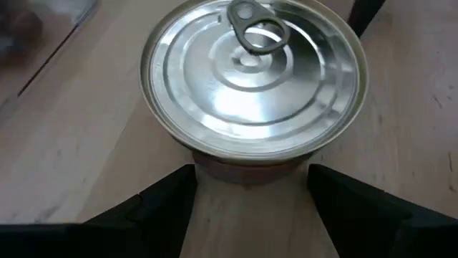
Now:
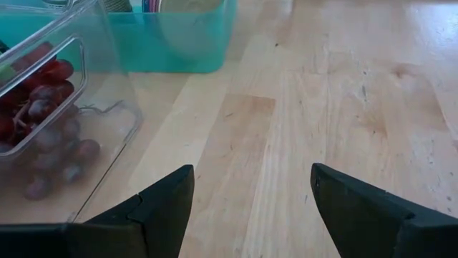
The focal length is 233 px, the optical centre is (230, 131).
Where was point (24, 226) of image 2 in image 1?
on the gripper
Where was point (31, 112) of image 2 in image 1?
out of view
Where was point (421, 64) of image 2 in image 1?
out of view
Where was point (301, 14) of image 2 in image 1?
out of view
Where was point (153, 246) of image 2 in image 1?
on the gripper
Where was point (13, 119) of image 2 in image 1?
out of view
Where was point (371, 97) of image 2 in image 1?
out of view
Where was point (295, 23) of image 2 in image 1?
out of view
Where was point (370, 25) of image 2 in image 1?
out of view
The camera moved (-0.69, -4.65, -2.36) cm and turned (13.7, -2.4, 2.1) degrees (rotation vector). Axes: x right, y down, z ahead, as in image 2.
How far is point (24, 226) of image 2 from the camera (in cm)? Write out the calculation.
Same point in image 1: it moves with the camera, so can't triangulate
Depth by eye ≈ 3.5 cm
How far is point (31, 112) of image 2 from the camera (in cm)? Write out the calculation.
Same point in image 1: out of view, so can't triangulate
Depth by eye ≈ 15.3 cm
